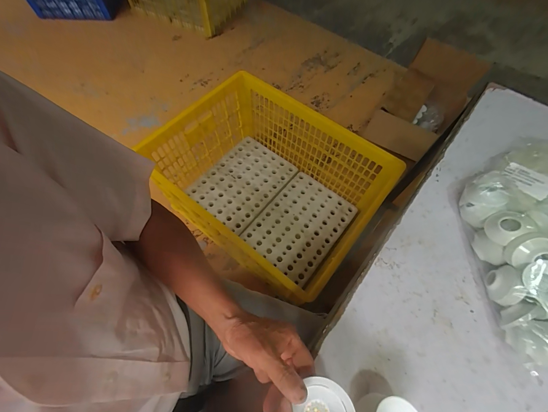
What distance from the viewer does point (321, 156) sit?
121.8 centimetres

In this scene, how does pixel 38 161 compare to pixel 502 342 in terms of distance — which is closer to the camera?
pixel 38 161

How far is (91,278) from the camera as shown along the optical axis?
0.721 feet

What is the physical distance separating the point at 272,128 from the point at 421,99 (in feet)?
3.01

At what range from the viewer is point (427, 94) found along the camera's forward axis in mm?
1431

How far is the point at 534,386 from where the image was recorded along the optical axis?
34.4 centimetres

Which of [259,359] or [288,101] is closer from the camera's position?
[259,359]

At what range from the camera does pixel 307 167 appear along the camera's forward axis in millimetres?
1352

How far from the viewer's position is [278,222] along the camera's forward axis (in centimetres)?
123.1

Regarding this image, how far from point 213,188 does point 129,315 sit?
1063mm

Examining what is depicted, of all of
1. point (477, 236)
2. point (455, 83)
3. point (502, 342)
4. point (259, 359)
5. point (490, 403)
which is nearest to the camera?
point (259, 359)

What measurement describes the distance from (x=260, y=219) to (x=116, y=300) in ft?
3.22

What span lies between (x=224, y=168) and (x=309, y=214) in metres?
0.53

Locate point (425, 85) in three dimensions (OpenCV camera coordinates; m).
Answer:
(0.860, -0.683, 1.411)

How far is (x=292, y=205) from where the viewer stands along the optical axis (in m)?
1.28

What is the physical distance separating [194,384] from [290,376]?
0.20m

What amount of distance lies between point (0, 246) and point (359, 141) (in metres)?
1.02

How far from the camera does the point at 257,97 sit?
1.20 meters

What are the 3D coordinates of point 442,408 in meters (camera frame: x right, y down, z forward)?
(0.226, 0.272, 0.334)

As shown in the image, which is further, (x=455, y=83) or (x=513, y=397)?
(x=455, y=83)

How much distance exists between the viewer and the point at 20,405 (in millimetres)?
166

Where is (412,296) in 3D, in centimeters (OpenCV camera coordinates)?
(22.2, 14.5, 39.9)

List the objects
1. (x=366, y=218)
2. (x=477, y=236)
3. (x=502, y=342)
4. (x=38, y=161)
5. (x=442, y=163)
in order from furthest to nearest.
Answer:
(x=366, y=218), (x=442, y=163), (x=477, y=236), (x=502, y=342), (x=38, y=161)
